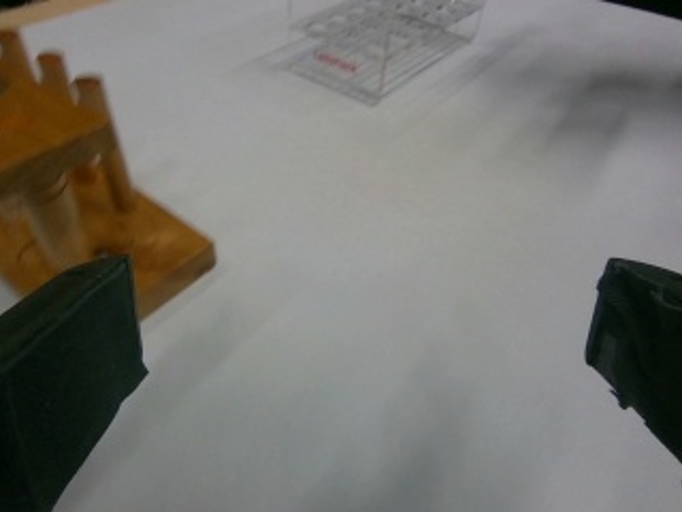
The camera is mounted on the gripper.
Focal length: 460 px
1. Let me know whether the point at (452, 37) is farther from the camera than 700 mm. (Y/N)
N
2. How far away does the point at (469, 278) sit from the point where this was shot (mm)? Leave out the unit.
213
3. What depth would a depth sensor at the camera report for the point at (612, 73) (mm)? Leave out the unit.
383
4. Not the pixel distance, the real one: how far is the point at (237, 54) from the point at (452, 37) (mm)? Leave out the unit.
189
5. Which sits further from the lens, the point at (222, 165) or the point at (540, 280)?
point at (222, 165)
